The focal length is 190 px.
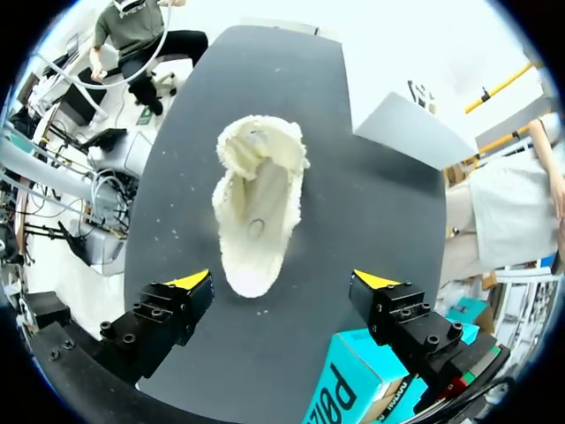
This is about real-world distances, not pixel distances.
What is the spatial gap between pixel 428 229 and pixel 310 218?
28.9cm

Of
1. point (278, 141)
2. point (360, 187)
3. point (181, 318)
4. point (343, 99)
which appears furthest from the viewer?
point (343, 99)

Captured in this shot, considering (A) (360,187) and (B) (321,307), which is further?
(A) (360,187)

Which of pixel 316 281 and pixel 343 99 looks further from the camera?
pixel 343 99

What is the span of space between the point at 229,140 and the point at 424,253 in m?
0.42

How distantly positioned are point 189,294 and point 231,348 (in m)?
0.25

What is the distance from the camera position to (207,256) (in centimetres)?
26.2

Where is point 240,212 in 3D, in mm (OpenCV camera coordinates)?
(-60, 4, 256)

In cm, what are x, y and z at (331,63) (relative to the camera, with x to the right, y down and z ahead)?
(12.5, -38.3, 36.7)

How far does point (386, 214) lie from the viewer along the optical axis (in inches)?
12.44

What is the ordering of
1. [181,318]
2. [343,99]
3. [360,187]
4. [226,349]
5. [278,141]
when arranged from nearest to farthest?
[181,318] → [278,141] → [226,349] → [360,187] → [343,99]

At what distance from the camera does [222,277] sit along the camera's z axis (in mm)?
260

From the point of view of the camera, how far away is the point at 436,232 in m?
0.33

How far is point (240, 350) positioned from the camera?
0.24m

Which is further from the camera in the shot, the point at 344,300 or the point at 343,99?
the point at 343,99

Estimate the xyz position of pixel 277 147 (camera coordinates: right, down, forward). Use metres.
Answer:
(-0.007, -0.066, 0.193)

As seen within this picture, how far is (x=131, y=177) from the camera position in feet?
2.68

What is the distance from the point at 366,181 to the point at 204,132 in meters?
0.31

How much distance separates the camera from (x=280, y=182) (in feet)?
0.94

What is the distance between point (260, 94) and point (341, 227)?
0.29m

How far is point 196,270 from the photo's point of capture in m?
0.26

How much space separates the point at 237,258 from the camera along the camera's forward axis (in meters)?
0.24

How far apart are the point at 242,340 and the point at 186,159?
317mm
